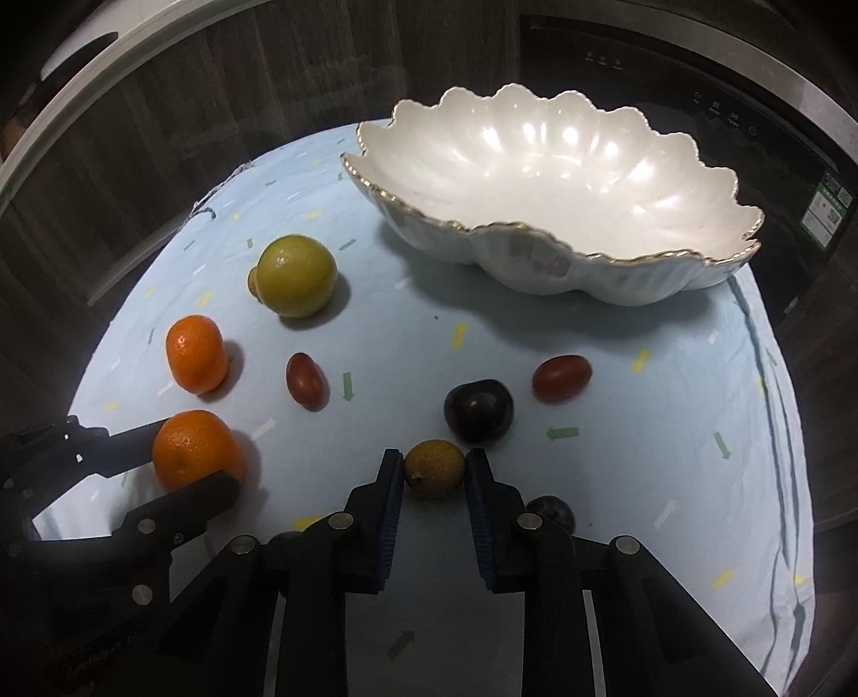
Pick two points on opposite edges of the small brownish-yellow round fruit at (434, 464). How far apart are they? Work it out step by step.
Physical span ≈ 2.1 cm
Opposite edges: (434, 439), (434, 497)
Span in pixels = 497 - 439 = 58 px
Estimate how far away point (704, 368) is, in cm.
13.5
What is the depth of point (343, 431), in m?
0.145
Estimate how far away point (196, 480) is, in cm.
10.0
